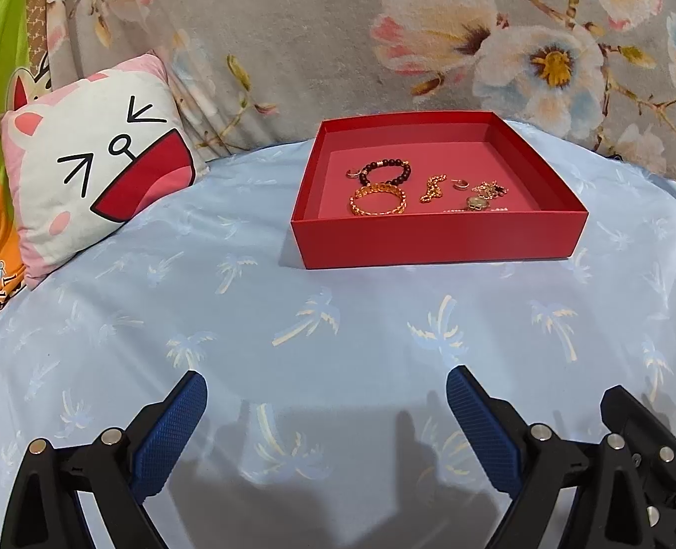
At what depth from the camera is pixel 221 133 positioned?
19.51 inches

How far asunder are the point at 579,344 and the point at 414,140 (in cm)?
33.5

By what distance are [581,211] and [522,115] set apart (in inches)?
9.99

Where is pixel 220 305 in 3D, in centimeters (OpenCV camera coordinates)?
(-9.2, 2.4, 22.5)

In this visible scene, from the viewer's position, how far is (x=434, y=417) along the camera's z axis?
139 millimetres

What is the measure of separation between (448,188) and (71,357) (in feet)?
1.340

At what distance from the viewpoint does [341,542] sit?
9.4 centimetres

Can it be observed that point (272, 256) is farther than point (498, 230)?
Yes

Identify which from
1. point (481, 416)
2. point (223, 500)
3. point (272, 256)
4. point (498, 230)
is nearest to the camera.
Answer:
point (481, 416)

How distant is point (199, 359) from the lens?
0.601ft

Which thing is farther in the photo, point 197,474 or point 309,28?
point 309,28

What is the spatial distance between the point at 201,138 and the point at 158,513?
1.970 ft

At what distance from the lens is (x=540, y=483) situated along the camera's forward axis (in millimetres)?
44

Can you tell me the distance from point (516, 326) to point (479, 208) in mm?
122

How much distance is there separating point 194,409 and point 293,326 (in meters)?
0.114

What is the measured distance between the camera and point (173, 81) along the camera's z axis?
0.449 meters

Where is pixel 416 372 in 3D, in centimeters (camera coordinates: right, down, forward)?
(4.5, 5.5, 16.3)

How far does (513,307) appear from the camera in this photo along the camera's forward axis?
7.47 inches

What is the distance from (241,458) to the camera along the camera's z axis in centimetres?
12.9

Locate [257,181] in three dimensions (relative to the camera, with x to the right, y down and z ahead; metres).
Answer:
(-0.107, -0.126, 0.388)

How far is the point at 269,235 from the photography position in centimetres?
29.5

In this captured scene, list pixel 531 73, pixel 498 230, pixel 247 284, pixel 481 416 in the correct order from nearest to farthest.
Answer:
pixel 481 416, pixel 498 230, pixel 247 284, pixel 531 73
